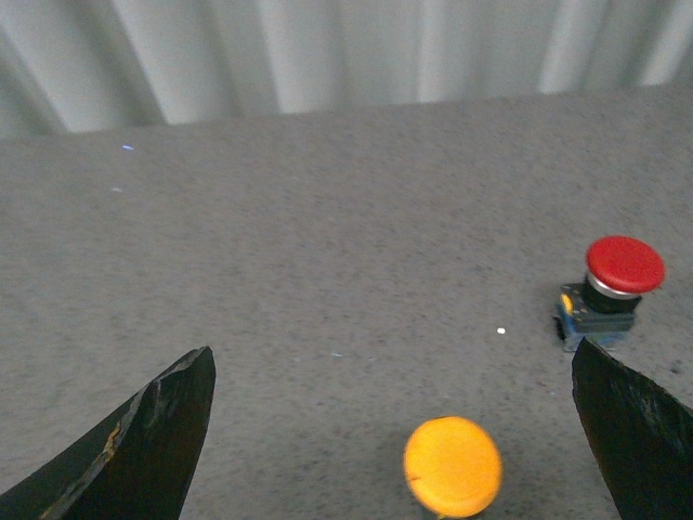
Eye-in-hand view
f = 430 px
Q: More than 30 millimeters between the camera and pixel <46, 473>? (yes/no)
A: yes
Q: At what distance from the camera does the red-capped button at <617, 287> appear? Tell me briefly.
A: The estimated depth of the red-capped button at <617, 287> from the camera is 22.7 centimeters.
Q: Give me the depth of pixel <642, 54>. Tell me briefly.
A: Pixel <642, 54> appears at a camera distance of 47.9 centimeters.
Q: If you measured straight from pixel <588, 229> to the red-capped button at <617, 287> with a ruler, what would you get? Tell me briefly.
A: Measured in 3D, the distance from pixel <588, 229> to the red-capped button at <617, 287> is 14.0 centimeters.
